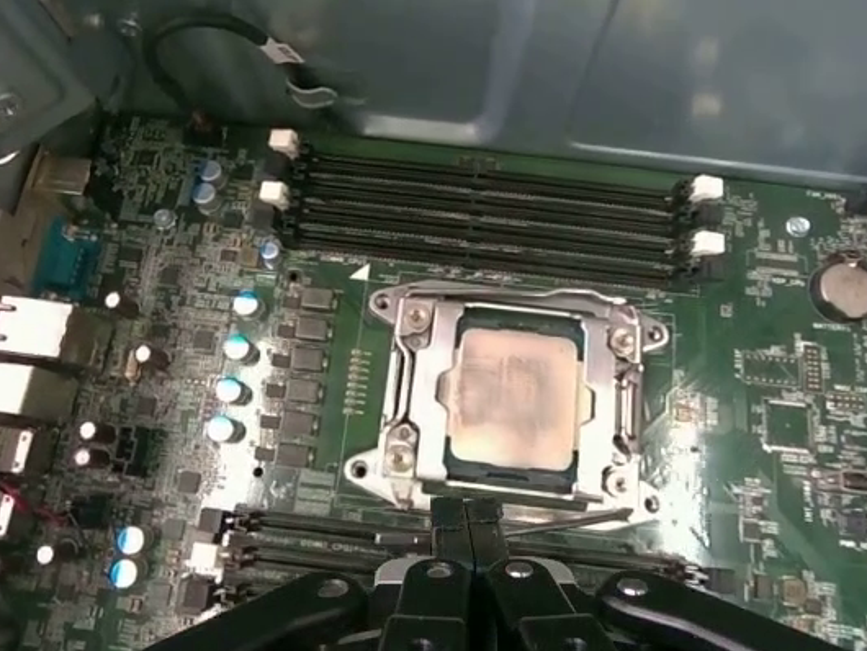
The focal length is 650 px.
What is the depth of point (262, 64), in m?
0.210
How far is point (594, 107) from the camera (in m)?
0.212
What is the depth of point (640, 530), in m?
0.203
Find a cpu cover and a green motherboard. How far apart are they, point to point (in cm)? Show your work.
Cpu cover: at (426, 403), depth: about 20.8 cm
Green motherboard: at (823, 419), depth: about 21.5 cm
Gap in the image plane: about 13.3 cm
Depth gap = 21.5 - 20.8 = 0.7 cm
Distance = sqrt(gap in the image plane^2 + depth gap^2) = sqrt(13.3^2 + 0.7^2) = 13.3 cm
